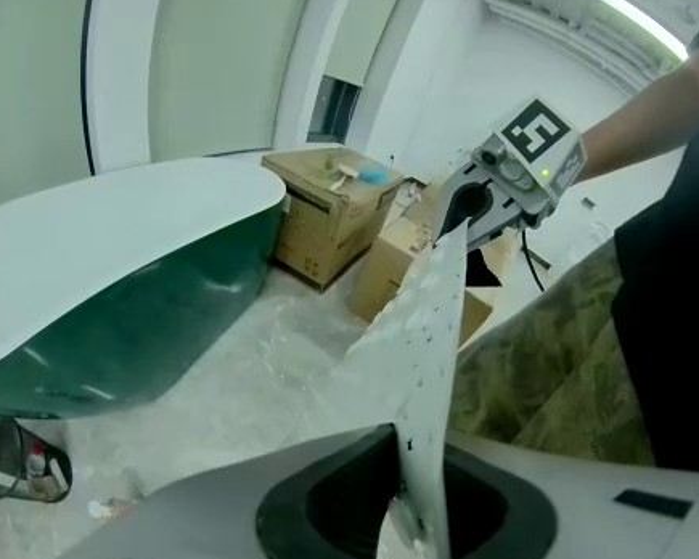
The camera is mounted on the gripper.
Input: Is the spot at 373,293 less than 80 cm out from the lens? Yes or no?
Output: No.
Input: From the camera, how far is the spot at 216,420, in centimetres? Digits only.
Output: 75
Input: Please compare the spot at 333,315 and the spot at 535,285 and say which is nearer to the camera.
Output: spot at 333,315
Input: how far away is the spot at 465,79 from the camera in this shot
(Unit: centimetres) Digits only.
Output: 224
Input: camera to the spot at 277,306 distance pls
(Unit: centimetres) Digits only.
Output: 120
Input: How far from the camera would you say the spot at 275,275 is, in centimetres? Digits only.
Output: 135
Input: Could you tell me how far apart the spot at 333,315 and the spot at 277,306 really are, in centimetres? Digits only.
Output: 28
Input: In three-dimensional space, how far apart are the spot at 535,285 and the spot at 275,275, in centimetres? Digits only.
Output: 272
